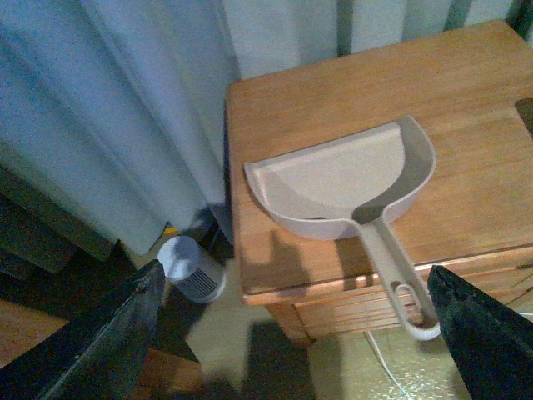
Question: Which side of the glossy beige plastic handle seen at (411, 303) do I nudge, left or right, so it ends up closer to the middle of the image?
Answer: right

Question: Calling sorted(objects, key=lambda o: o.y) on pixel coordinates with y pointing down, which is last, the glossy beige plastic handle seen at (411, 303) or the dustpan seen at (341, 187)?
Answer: the glossy beige plastic handle

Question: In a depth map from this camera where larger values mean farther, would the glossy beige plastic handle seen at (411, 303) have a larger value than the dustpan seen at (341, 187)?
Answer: no

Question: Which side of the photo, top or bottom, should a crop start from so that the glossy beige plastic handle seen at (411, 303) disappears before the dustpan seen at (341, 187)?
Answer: bottom

